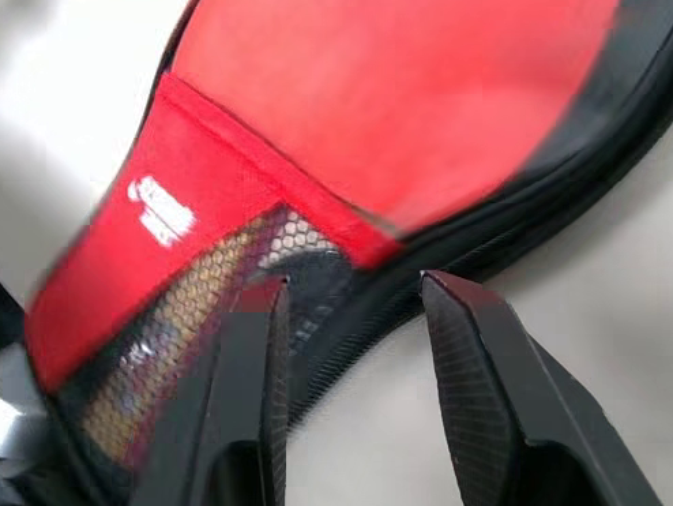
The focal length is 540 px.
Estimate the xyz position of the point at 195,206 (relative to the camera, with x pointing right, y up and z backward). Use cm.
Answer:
(-4.8, 1.6, -18.0)

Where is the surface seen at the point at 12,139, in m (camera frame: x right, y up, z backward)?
(-0.183, 0.064, -0.290)

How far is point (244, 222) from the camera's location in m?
0.17

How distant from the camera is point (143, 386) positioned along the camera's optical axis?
0.18 m

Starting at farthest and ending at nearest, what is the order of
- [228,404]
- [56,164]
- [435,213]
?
[56,164], [435,213], [228,404]

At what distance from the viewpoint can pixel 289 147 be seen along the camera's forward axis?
0.555 feet

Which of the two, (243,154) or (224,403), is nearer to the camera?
(224,403)

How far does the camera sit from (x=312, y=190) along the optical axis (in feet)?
0.53

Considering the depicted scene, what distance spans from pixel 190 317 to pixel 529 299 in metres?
0.10

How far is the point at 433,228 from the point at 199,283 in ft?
0.26

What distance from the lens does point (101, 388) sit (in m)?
0.19

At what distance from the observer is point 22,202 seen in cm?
27.4

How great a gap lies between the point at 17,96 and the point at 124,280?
7.19 inches

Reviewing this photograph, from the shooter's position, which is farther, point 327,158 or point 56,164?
point 56,164

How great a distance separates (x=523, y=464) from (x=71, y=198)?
0.25 m

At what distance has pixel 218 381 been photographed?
67mm

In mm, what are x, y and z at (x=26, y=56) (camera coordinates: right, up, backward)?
(-182, 115, -301)

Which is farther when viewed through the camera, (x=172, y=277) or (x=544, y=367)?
(x=172, y=277)

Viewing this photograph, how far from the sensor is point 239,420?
0.203 feet

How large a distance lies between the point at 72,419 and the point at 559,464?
0.605ft

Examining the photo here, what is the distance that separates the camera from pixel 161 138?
19.2 centimetres

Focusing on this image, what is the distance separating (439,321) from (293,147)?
0.09m

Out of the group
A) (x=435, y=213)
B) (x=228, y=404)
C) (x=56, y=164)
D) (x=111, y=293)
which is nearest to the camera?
(x=228, y=404)
